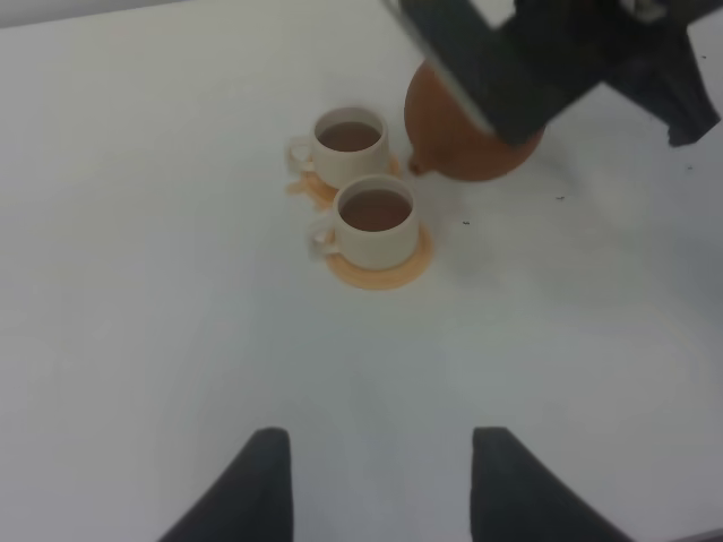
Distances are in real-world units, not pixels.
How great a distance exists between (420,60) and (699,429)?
1.011 feet

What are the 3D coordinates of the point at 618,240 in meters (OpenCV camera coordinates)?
(0.140, -0.017, 0.375)

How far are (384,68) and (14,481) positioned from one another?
0.342 metres

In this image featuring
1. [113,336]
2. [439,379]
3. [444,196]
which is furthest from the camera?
[444,196]

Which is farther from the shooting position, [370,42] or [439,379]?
[370,42]

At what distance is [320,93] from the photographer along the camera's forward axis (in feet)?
1.558

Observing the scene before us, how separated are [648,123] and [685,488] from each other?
9.39 inches

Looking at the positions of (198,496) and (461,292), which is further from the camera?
(461,292)

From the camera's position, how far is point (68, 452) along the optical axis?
12.51 inches

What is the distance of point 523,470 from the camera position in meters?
0.101

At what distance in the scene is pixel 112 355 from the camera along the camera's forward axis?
35.0cm

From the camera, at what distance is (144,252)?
393 millimetres

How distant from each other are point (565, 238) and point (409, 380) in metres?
0.124

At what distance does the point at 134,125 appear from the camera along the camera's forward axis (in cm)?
46.7

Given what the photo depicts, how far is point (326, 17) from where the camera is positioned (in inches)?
21.04

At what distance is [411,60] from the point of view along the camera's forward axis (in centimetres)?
49.2

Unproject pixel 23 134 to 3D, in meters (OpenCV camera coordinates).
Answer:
(-0.227, -0.092, 0.467)

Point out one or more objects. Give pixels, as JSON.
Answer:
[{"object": "brown teapot", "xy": [466, 139]}]
